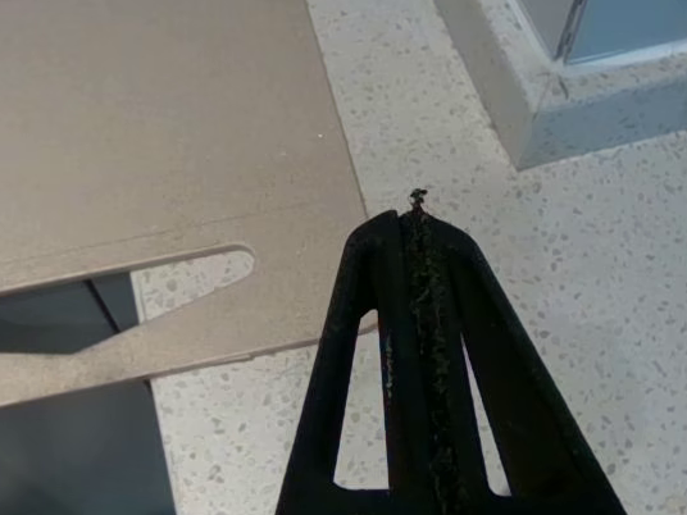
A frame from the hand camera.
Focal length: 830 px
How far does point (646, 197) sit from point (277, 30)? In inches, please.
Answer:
around 7.0 in
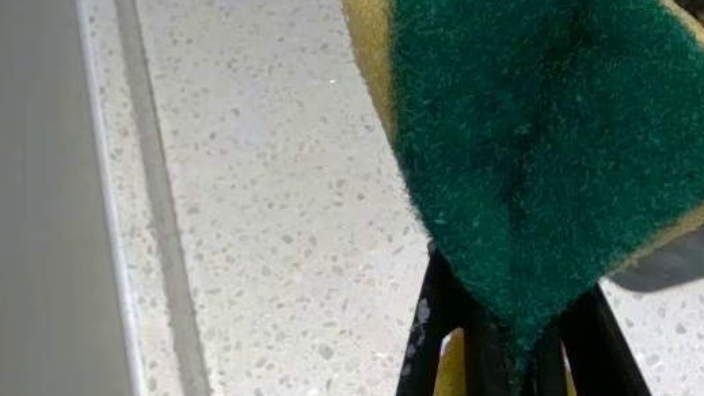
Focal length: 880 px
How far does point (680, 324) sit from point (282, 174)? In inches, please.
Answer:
around 6.6 in
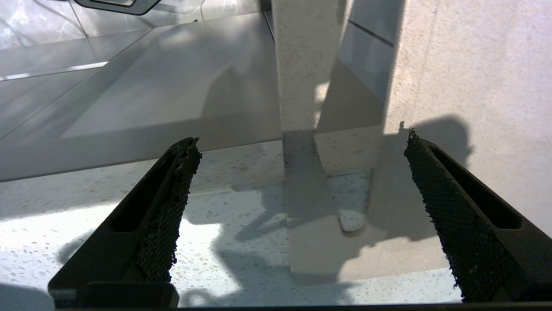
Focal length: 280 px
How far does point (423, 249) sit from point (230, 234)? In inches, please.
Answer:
around 4.9 in
